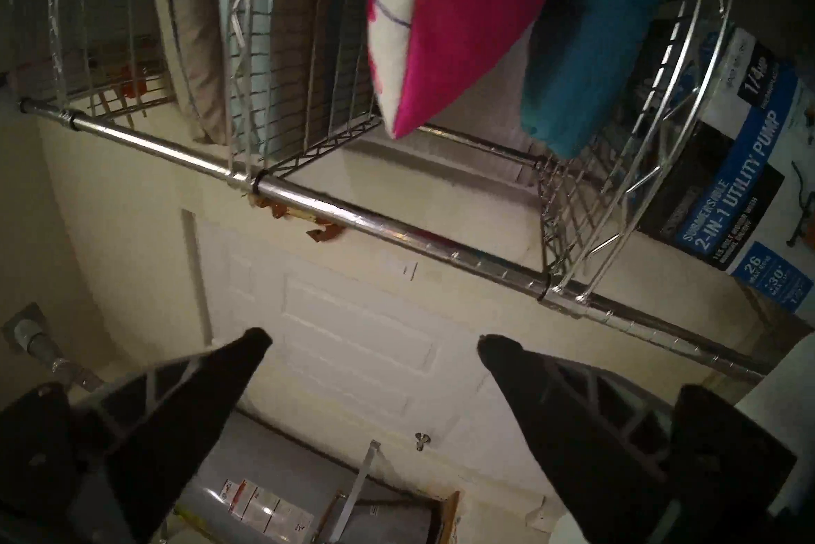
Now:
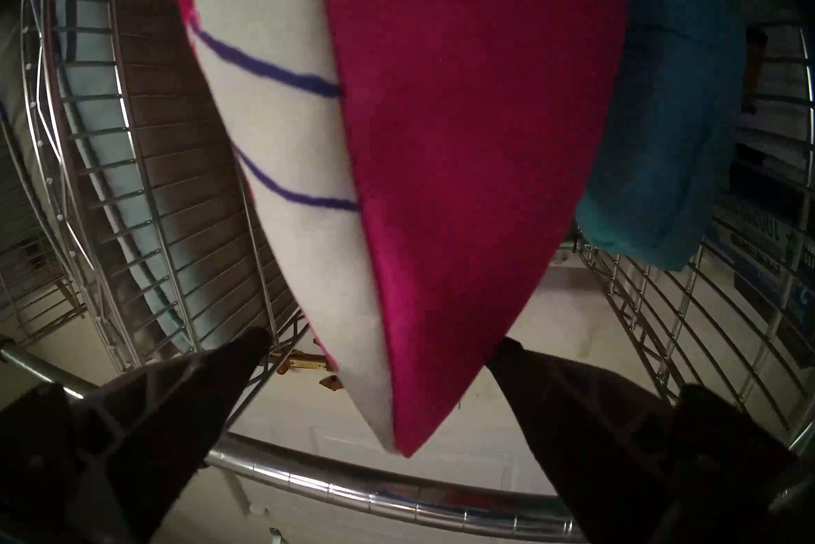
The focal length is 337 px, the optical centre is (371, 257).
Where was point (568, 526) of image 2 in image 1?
[456, 254]
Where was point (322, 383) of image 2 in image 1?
[308, 233]
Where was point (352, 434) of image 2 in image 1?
[318, 286]
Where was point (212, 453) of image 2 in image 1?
[265, 185]
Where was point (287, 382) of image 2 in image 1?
[277, 227]
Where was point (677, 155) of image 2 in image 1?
[578, 81]
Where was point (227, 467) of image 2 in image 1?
[273, 195]
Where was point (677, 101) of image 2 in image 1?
[585, 50]
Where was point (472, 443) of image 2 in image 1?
[411, 313]
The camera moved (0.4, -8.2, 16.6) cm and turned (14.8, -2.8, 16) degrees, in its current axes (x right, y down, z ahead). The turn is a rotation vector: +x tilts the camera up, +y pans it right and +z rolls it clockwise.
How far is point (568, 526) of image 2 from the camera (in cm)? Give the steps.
Match in image 1: (456, 254)
Lens distortion: too large to triangulate
Depth by eye: about 14.2 cm
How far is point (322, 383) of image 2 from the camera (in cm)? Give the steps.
Match in image 1: (308, 233)
Lens distortion: small
Corrected for the turn = (308, 233) rotated by (-14.8, 2.8, -16) degrees = (332, 336)
Parallax in y = 336 - 383 = -47 px
Pixels from centre = 336 - 257 = 79 px
Depth = (focal length * move down - pixels from centre * move ahead) / parallax = (337 * (-8.2) - 79 * 16.6) / (-47) = (-2763.4 - 1311.4) / (-47) = -4074.8 / (-47) = 86.7 cm
